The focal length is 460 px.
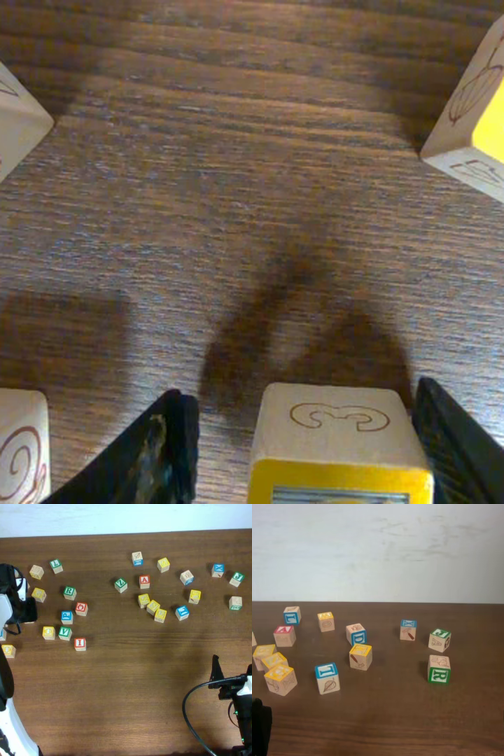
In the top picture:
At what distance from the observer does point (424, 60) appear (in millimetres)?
90

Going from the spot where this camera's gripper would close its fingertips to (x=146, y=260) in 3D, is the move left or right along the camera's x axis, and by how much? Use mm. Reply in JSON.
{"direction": "left", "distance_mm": 30}

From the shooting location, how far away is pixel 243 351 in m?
0.10

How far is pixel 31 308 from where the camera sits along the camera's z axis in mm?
108

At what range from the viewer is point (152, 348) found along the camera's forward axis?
0.11m

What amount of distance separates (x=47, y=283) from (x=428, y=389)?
8.7cm

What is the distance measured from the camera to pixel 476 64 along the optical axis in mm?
81

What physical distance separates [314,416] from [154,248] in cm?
4.9

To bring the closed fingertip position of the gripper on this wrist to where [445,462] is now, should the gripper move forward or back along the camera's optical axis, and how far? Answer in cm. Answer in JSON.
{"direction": "back", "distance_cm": 1.7}

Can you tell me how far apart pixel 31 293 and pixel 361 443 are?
0.261 feet

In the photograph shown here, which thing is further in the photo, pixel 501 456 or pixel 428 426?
pixel 428 426

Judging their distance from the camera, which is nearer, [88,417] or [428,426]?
[428,426]

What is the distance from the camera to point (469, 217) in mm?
93

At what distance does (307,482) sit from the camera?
7.1 centimetres

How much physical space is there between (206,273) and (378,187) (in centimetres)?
4.2

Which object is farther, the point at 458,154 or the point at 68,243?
the point at 68,243

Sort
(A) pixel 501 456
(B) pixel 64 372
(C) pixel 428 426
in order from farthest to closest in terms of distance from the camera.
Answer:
(B) pixel 64 372 → (C) pixel 428 426 → (A) pixel 501 456

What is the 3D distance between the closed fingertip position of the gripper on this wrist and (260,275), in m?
0.03

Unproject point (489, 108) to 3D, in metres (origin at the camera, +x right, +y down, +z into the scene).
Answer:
(0.033, -0.020, 0.060)

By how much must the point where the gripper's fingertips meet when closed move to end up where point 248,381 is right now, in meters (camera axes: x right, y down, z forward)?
(-0.007, -0.005, 0.008)

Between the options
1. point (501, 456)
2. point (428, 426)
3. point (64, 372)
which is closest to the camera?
point (501, 456)

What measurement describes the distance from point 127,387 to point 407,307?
66mm

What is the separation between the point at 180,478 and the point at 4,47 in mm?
99

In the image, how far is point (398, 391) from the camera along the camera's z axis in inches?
3.88

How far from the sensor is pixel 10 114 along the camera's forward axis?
0.294ft

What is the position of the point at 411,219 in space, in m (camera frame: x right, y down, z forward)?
(0.034, -0.007, 0.094)

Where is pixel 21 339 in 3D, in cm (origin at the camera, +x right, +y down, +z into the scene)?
(-5.3, 2.0, 10.9)
